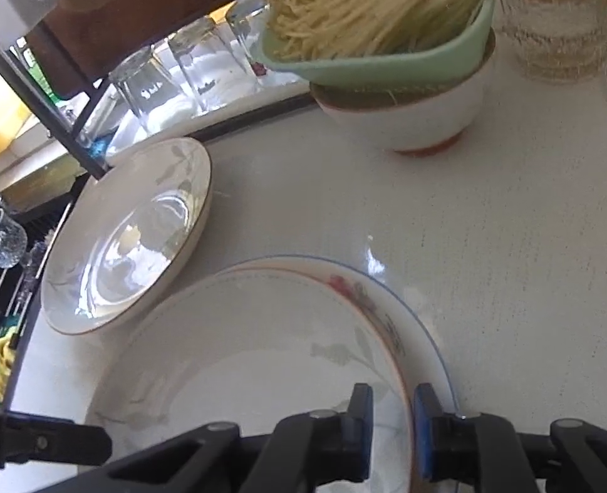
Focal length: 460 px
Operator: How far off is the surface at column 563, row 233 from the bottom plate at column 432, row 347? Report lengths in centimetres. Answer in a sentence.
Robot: The distance from the bottom plate at column 432, row 347 to the surface at column 563, row 233 is 11.1 centimetres.
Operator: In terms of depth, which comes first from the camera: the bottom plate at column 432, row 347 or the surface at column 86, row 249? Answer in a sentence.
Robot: Checking the bottom plate at column 432, row 347 against the surface at column 86, row 249, the one with less depth is the bottom plate at column 432, row 347.
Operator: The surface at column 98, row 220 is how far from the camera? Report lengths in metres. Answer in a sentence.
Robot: The estimated depth of the surface at column 98, row 220 from the camera is 0.398 metres.
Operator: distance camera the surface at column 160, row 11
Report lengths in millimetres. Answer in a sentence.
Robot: The surface at column 160, row 11 lies at roughly 390 millimetres from the camera.
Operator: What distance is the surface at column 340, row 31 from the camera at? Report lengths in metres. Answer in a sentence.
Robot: Looking through the camera, the surface at column 340, row 31 is about 0.232 metres away.
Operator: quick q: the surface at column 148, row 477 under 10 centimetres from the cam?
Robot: Yes
